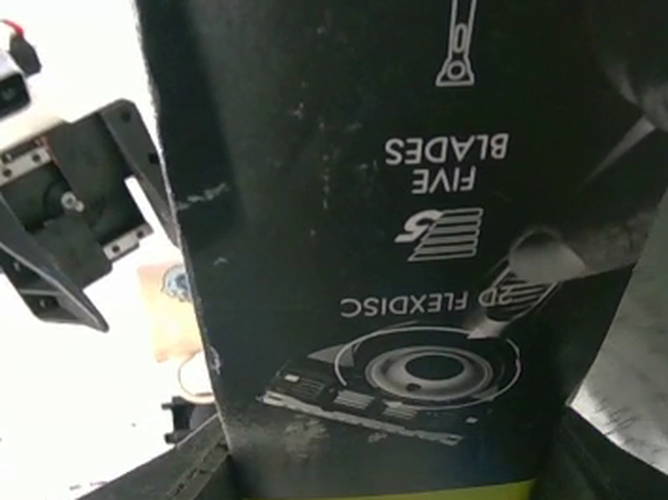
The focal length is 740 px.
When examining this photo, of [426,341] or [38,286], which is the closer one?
[426,341]

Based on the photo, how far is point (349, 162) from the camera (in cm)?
7.7

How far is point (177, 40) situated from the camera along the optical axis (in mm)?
67

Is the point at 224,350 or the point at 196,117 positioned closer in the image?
the point at 196,117

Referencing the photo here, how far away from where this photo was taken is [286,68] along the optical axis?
7.0 centimetres

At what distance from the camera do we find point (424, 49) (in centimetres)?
6.9

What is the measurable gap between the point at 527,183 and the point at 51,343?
1035 mm

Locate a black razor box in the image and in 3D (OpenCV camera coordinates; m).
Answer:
(426, 224), at (0.010, -0.003, 0.082)

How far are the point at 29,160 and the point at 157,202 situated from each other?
81 mm

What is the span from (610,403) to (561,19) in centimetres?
11.4

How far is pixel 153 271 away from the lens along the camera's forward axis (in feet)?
2.205

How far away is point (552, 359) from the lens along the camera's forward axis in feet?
0.326

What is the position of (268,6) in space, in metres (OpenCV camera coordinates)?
(-0.005, -0.021, 0.066)

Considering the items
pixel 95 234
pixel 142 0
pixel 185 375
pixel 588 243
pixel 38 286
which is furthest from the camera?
pixel 185 375

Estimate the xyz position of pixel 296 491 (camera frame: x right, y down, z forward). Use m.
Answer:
(-0.005, 0.030, 0.090)

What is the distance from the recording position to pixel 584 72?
7.0 centimetres

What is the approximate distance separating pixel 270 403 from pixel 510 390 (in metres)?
0.034

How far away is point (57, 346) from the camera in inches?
40.47
